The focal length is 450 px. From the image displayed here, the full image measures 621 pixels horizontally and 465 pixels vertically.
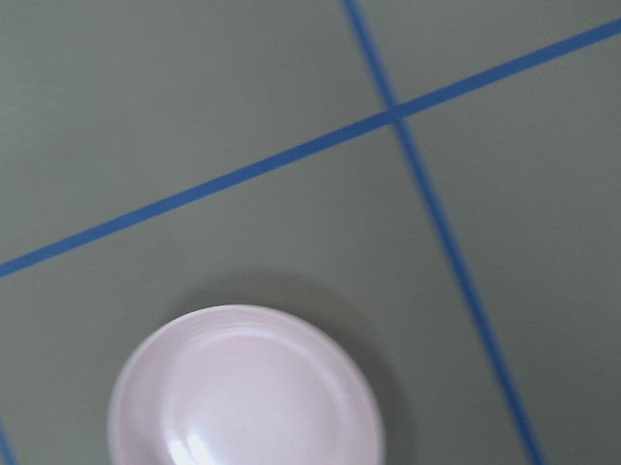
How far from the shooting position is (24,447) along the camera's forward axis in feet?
1.214

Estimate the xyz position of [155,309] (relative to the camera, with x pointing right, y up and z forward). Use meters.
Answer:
(-0.122, -0.061, 0.356)

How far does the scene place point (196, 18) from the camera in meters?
0.344

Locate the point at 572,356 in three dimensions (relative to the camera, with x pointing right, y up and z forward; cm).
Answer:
(19.3, -9.1, 33.1)

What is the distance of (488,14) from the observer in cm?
32.8

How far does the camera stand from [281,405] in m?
0.344

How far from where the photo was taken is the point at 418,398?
0.341 m

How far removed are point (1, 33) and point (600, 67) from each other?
1.500ft

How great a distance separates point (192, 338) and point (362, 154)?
7.44 inches

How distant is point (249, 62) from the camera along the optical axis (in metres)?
0.342

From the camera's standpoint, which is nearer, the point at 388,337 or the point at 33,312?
the point at 388,337

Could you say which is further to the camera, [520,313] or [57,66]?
[57,66]

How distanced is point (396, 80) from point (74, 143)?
0.254 meters

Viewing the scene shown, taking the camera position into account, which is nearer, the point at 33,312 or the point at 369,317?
the point at 369,317

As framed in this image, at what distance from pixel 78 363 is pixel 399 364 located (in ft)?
0.837

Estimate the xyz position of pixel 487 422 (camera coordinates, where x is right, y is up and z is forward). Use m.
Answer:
(0.132, -0.142, 0.337)

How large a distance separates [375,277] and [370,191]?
0.214 ft

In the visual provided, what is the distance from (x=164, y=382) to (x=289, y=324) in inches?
4.42

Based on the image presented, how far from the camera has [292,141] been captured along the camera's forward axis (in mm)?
341

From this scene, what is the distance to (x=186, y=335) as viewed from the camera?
339 millimetres

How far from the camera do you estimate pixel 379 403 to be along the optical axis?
343 millimetres
